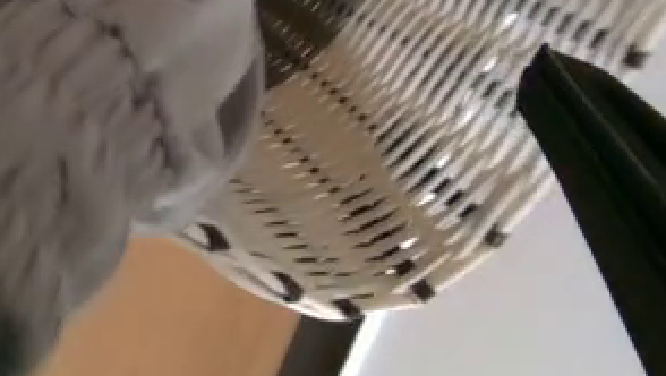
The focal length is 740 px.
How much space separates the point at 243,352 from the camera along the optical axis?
2.819ft

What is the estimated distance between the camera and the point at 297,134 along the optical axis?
395mm

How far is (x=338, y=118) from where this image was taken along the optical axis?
394 mm

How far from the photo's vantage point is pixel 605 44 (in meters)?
0.335

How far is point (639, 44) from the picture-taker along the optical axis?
1.058 feet

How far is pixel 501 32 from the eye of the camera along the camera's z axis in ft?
1.195

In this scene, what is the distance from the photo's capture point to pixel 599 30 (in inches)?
13.27
